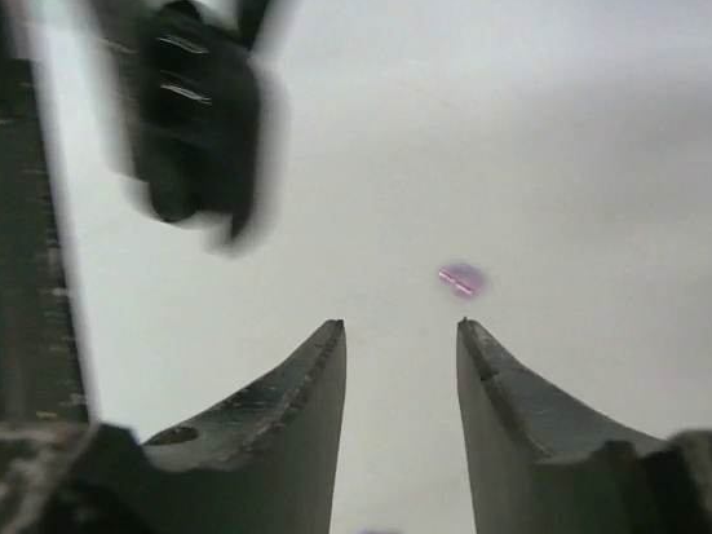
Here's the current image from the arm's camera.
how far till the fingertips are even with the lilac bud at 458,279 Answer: Approximately 19.9 cm.
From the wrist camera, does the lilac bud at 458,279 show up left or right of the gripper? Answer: Right.
